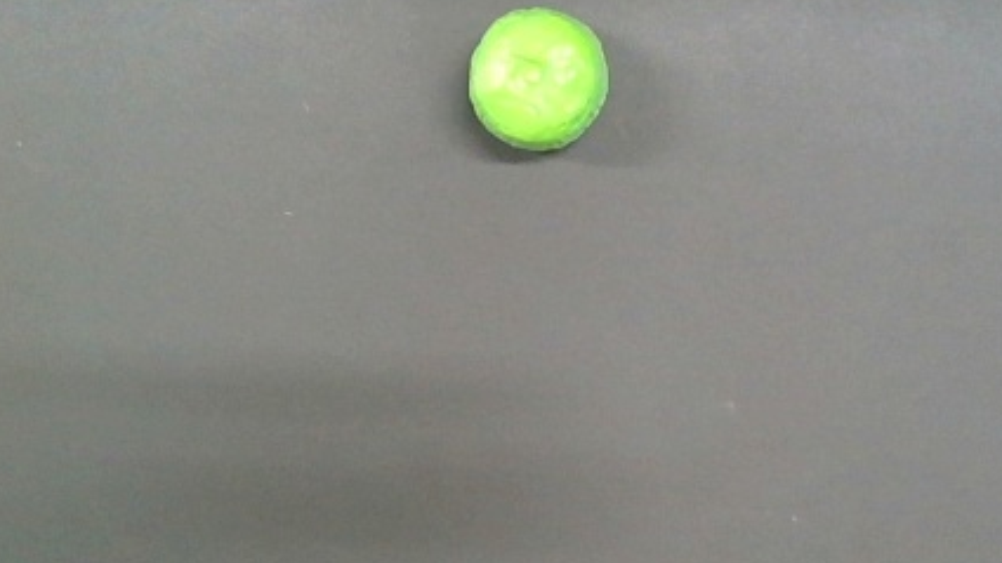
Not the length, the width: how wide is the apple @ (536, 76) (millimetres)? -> roughly 70 mm
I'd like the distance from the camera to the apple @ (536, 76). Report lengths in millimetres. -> roughly 452 mm
